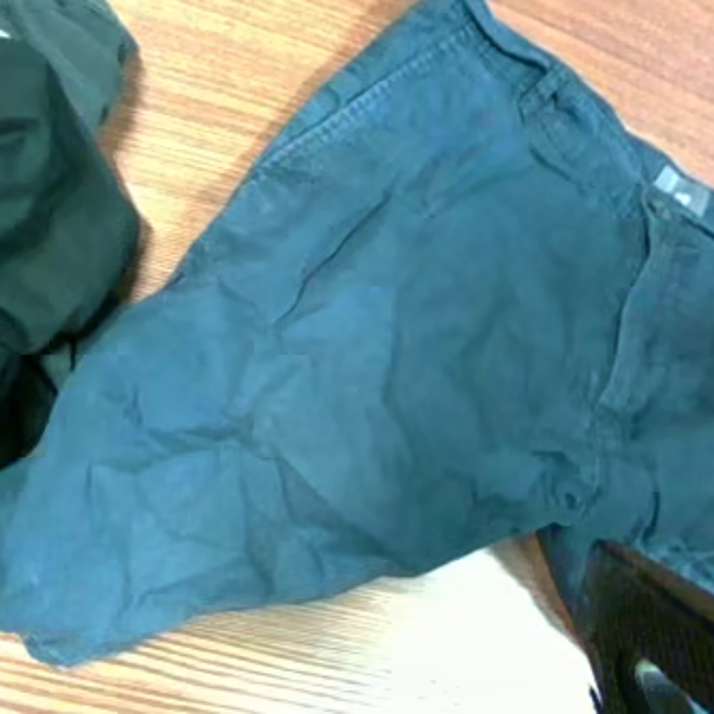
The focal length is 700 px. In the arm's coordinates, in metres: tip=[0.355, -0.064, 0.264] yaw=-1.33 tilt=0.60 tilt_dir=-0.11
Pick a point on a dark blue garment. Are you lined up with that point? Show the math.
Dark blue garment: at (484, 338)
Going straight down, the gripper lands at: (136, 454)
Gap right in the image ≈ 0.188 m
Gap up in the image ≈ 0.060 m
Image right, in the arm's axes = (cos(yaw), sin(yaw)) = (cos(-1.33), sin(-1.33)) = (0.238, -0.971)
Image up, in the arm's axes = (-sin(yaw), cos(yaw)) = (0.971, 0.238)
Move = gap right · image right + gap up · image up = 0.188 · (0.238, -0.971) + 0.060 · (0.971, 0.238) = (0.103, -0.168) m
New position = tip + move = (0.355, -0.064) + (0.103, -0.168) = (0.458, -0.232) m
Distance to move = √(0.103² + (-0.168)²) = 0.197 m
Lined up (within 0.02 m)? 0.197 ≥ 0.02, so no
